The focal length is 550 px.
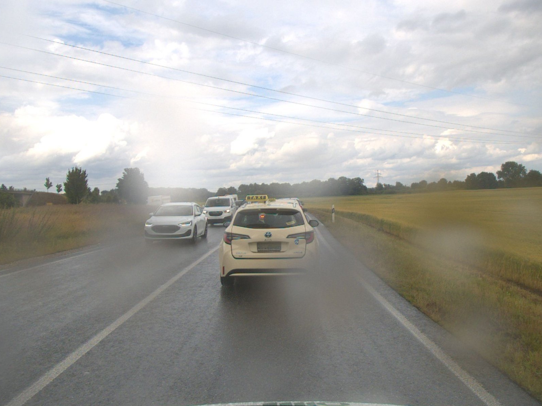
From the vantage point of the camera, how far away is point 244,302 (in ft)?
28.1

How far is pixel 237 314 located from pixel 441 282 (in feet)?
12.3

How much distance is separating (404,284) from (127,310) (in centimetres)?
490

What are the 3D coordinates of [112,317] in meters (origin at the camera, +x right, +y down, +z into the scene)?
(-2.10, 1.45, 7.29)

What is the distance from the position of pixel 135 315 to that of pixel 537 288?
32.2 feet

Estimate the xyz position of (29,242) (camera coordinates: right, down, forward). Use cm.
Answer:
(-803, 125, 1833)

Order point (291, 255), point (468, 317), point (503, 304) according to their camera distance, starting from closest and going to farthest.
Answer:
point (468, 317) < point (503, 304) < point (291, 255)

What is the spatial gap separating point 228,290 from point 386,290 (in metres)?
2.64

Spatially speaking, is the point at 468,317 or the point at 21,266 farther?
the point at 21,266

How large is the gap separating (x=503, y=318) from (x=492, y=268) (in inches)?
371

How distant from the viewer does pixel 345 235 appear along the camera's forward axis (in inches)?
818

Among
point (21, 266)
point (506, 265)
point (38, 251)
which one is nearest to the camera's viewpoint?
point (21, 266)

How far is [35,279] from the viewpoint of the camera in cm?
1048

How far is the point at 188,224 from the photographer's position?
1994cm

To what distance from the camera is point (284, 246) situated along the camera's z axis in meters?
8.82

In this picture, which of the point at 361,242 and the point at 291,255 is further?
the point at 361,242

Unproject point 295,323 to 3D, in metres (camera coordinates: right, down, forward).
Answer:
(0.38, 1.81, 8.61)

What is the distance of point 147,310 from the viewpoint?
298 inches

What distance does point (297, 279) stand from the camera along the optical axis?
358 inches

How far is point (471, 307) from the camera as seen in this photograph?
7.71m

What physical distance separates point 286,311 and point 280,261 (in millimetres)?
1336

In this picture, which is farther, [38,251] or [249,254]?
[38,251]

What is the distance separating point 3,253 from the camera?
1700cm
